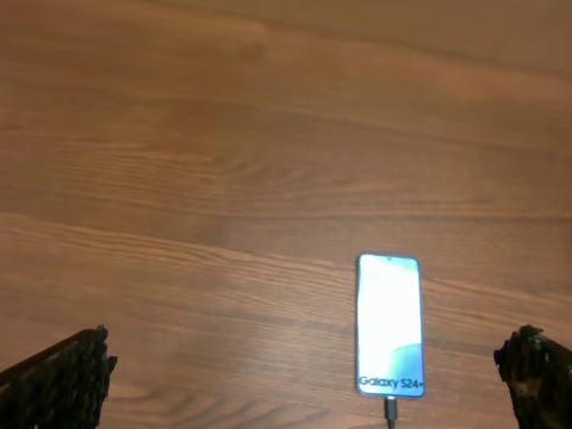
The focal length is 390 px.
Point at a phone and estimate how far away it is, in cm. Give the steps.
Position in the image: (390, 298)
Edge pixels: (390, 255), (390, 396)
Apparent size = 396 − 255 = 141 px
Actual size ≈ 15.8 cm
Distance = focal length × actual size / apparent size = 390 × 15.8 / 141 = 43.7 cm
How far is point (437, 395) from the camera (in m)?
0.429
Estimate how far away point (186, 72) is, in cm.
55.6
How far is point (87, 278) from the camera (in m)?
0.437
